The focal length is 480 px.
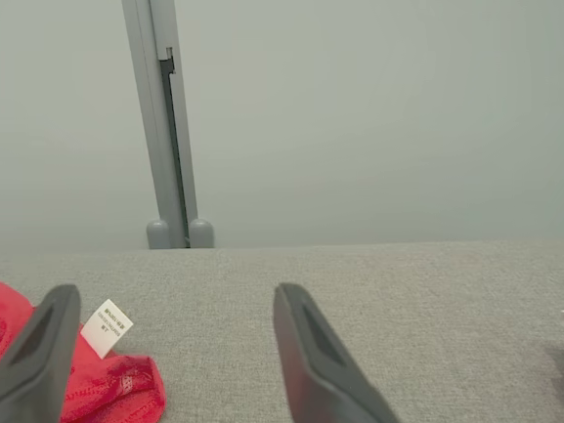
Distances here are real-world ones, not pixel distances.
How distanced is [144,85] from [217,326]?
464mm

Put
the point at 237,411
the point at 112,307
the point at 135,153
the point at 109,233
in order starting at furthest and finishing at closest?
1. the point at 109,233
2. the point at 135,153
3. the point at 112,307
4. the point at 237,411

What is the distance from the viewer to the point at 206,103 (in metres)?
0.697

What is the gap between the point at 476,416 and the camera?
277 mm

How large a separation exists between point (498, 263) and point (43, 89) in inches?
24.46

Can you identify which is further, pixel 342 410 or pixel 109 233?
pixel 109 233

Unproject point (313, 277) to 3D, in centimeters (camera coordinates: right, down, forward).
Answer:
(2.4, 5.5, 40.5)

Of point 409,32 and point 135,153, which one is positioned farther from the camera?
point 135,153

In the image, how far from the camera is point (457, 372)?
30.7 cm

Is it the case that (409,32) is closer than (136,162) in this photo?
Yes

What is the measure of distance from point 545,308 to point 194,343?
0.245 m

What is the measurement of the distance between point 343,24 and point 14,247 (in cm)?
64.6

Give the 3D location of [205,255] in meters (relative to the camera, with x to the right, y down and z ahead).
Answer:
(-0.072, 0.041, 0.446)

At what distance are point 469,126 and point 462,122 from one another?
11mm

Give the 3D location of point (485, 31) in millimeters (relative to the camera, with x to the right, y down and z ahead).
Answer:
(240, -217, 671)

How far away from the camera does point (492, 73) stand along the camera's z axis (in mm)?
695

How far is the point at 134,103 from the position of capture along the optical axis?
2.283 feet

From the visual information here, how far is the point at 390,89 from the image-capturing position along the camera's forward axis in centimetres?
69.8

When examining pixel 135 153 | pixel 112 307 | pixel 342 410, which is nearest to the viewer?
pixel 342 410

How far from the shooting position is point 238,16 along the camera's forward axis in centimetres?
64.8

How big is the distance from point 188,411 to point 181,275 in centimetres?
15.8

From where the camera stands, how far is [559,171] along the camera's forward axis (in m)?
0.759

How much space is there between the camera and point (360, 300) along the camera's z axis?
1.227 feet
